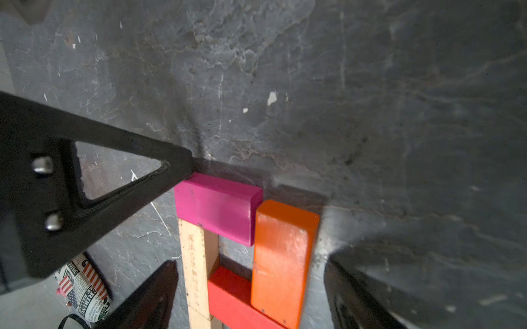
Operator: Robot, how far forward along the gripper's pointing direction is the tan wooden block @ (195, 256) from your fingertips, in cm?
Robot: About 2.5 centimetres, forward only.
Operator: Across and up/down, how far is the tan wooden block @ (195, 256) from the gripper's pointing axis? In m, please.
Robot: Move 0.041 metres to the left and 0.022 metres down.
